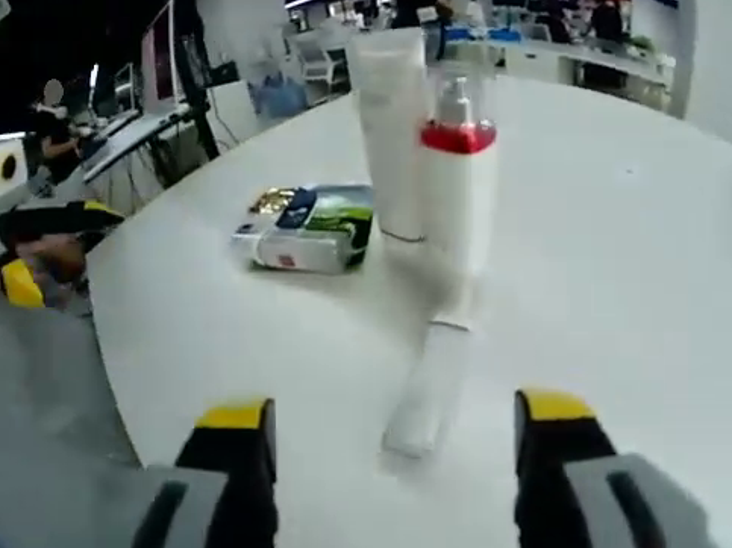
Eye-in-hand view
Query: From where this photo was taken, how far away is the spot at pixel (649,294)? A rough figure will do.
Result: About 0.19 m
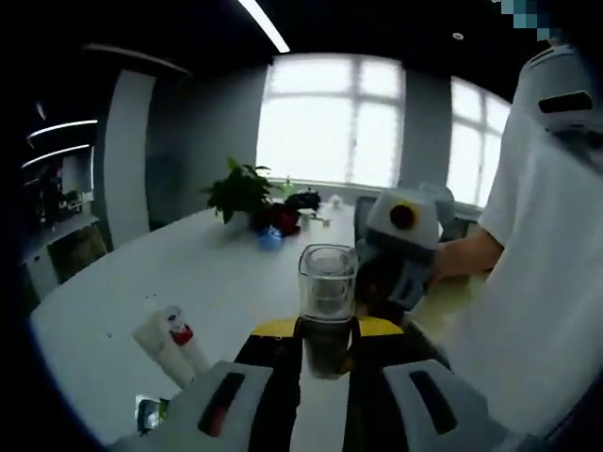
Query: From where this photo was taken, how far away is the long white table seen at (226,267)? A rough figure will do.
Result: About 0.67 m
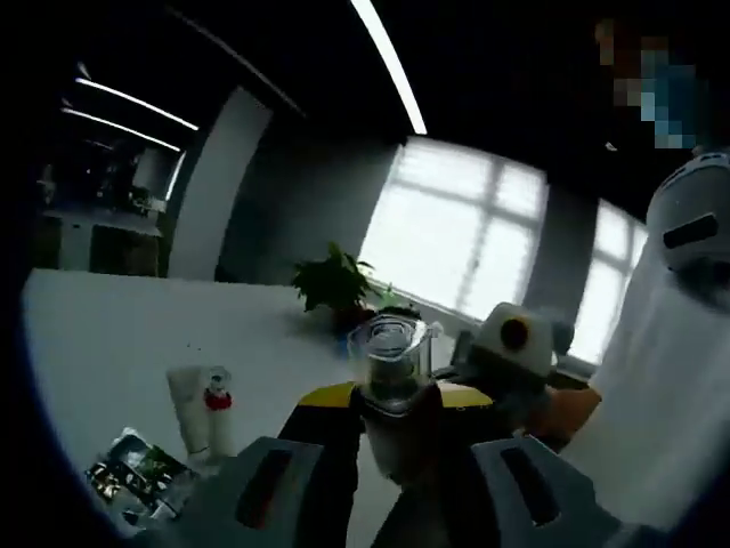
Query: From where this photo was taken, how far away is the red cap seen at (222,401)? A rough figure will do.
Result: About 0.24 m
